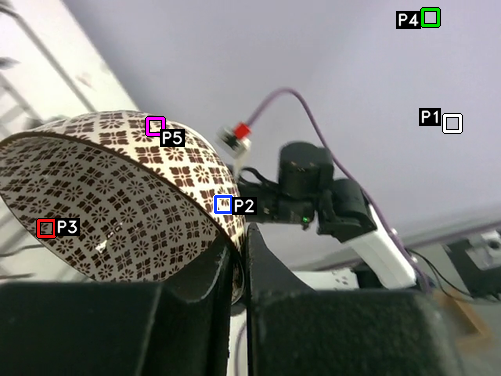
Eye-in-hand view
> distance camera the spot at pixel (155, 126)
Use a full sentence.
Seen from the camera, the spot at pixel (155, 126) lies at a depth of 11.6 centimeters.
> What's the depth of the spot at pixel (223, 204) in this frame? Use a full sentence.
Measured from the camera, the spot at pixel (223, 204) is 11.7 centimeters away.
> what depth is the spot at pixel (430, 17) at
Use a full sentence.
From the lens, the spot at pixel (430, 17) is about 58.6 centimeters away.
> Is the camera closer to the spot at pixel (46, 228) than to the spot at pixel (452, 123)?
Yep.
